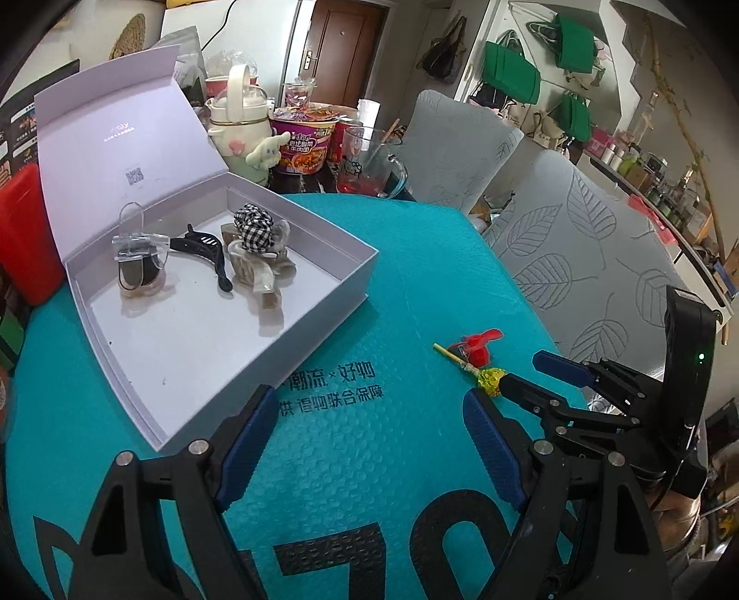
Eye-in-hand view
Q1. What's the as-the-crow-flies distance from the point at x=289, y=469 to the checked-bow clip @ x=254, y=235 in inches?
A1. 6.7 inches

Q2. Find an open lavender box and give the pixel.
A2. x=355, y=273

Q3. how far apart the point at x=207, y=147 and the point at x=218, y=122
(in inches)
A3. 1.5 inches

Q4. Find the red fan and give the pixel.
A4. No red fan in view, so I can't say.

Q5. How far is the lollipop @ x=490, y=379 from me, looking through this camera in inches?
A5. 8.8 inches

